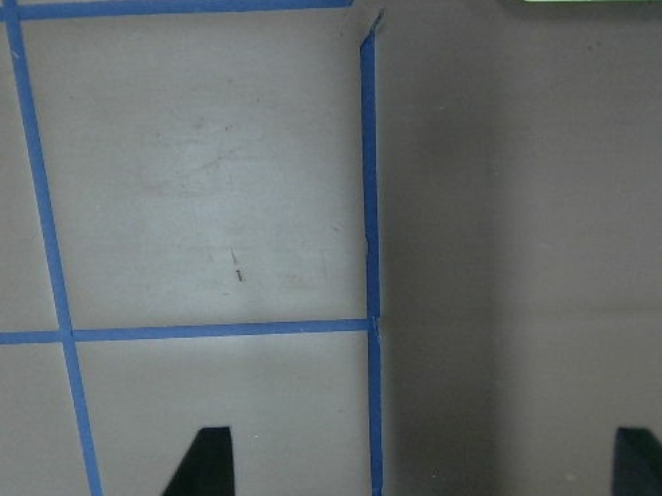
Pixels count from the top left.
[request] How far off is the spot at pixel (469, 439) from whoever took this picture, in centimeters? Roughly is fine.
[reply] approx. 52cm
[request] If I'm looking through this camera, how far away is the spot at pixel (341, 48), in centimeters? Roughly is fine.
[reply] approx. 43cm
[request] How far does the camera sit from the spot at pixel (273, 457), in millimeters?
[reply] approx. 535mm
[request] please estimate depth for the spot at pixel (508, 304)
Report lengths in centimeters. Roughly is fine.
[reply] approx. 49cm
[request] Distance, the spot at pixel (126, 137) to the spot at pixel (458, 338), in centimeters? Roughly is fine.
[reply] approx. 29cm
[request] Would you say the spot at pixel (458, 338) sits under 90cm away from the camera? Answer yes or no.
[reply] yes
